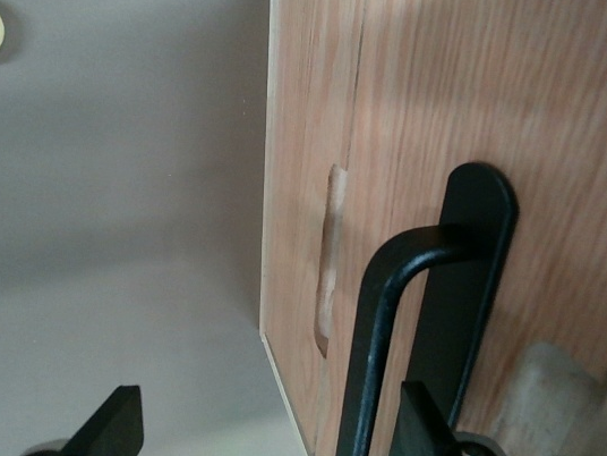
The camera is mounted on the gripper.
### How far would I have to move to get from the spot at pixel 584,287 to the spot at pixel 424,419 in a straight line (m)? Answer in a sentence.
They're about 0.054 m apart.

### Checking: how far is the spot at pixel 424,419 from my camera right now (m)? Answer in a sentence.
That's 0.120 m.

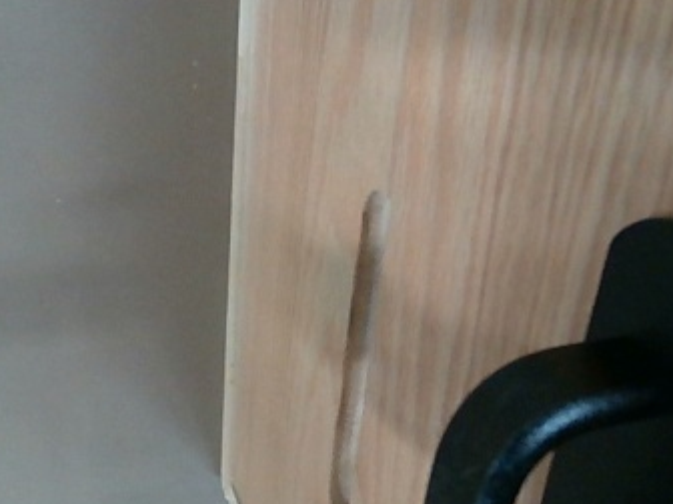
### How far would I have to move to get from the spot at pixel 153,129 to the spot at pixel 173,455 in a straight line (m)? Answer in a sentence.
They're about 0.181 m apart.

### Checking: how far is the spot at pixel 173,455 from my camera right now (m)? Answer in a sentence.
That's 0.413 m.

